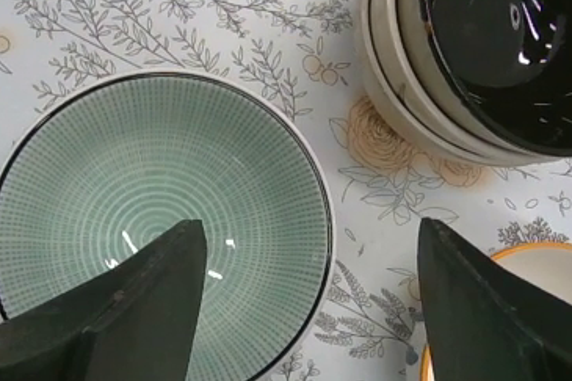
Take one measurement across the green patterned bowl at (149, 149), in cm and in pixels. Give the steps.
True size ≈ 11.3 cm
Edge pixels: (15, 149), (320, 301)
Size in the image = √((320 − 15)² + (301 − 149)²) = 341 px
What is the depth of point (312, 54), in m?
0.300
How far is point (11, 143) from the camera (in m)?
0.263
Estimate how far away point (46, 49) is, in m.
0.272
